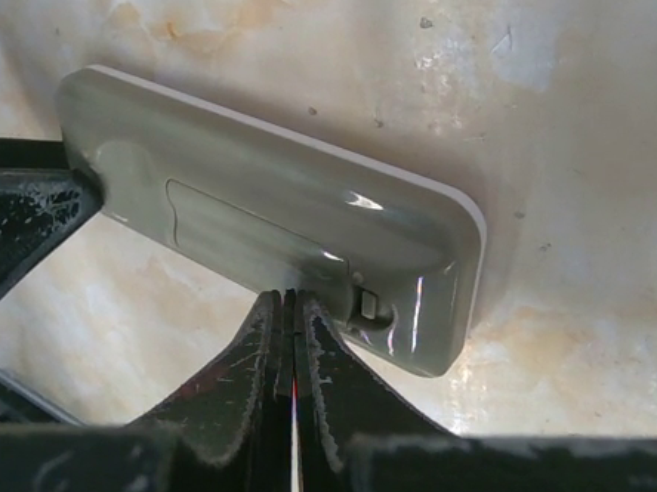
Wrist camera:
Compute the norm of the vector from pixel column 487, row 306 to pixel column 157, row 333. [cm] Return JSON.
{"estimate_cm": 15.7}
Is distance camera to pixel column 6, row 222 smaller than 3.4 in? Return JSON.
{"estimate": false}
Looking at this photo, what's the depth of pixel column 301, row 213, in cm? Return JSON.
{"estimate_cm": 14.4}
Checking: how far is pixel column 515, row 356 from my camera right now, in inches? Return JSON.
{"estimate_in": 6.1}
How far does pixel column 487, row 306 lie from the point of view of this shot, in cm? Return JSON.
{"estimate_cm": 15.2}
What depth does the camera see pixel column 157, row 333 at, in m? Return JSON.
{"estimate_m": 0.264}
